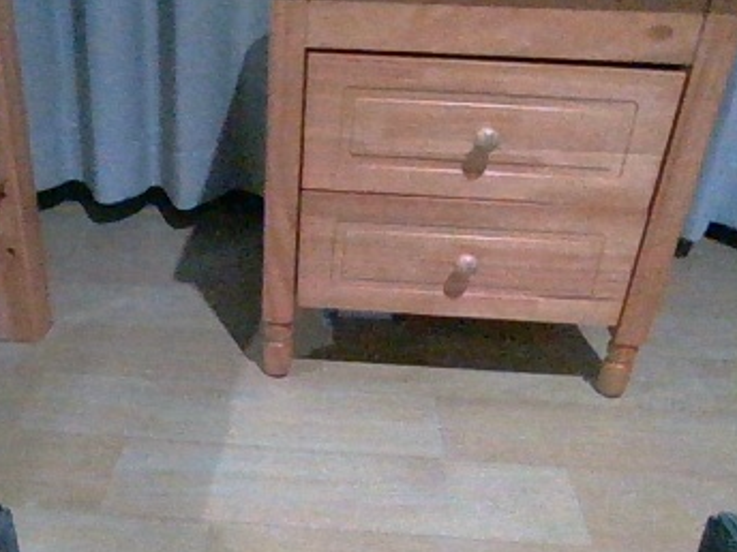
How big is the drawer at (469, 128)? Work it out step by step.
Real span: about 37.2 cm
Endpoints: (304, 119), (668, 140)
Span in pixels = sqrt((668 - 304)^2 + (140 - 119)^2) = 365 px
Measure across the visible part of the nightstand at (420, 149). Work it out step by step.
Real span: about 44.0 cm
Endpoints: (269, 141), (699, 165)
Span in pixels = sqrt((699 - 269)^2 + (165 - 141)^2) = 431 px
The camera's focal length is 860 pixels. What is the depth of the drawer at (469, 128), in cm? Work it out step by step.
Depth = focal length * real span / span in pixels = 860 * 37.2 / 365 = 87.6 cm
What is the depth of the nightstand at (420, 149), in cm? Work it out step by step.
Depth = focal length * real span / span in pixels = 860 * 44.0 / 431 = 87.8 cm
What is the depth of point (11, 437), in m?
0.926
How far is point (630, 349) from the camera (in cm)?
98.9
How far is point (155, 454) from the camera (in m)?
0.915
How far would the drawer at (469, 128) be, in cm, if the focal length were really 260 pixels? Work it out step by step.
Depth = focal length * real span / span in pixels = 260 * 37.2 / 365 = 26.5 cm
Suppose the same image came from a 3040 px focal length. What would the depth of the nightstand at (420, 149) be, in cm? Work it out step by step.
Depth = focal length * real span / span in pixels = 3040 * 44.0 / 431 = 310.3 cm
